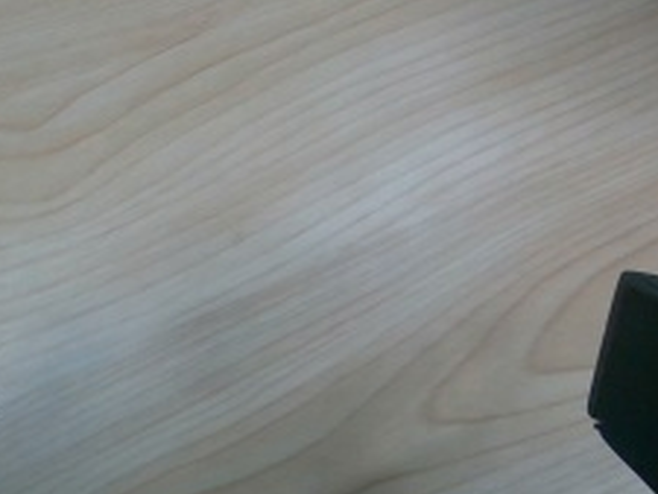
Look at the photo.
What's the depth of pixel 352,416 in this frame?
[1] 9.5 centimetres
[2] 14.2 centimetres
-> 2
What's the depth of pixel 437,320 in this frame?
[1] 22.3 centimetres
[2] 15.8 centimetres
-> 2
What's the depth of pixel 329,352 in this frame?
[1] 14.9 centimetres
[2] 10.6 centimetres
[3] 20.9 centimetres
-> 1
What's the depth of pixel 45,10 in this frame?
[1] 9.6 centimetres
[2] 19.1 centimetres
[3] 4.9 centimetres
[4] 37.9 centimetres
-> 2
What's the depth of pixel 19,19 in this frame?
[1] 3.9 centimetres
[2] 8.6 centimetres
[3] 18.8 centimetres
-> 3
